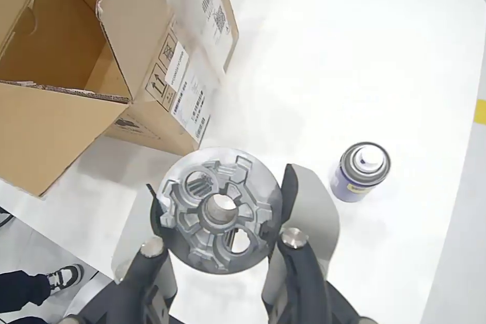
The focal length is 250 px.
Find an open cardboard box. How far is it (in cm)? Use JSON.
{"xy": [62, 55], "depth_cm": 45.1}
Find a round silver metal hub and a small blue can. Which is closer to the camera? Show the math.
Round silver metal hub: pixel (219, 216), depth ~ 10.6 cm
Small blue can: pixel (360, 172), depth ~ 23.3 cm
Depths: 10.6 < 23.3
Closer to the camera: round silver metal hub
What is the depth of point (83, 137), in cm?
22.5
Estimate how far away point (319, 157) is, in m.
0.344
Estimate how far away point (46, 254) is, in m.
1.278
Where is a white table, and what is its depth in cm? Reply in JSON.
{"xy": [344, 55], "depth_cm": 36.9}
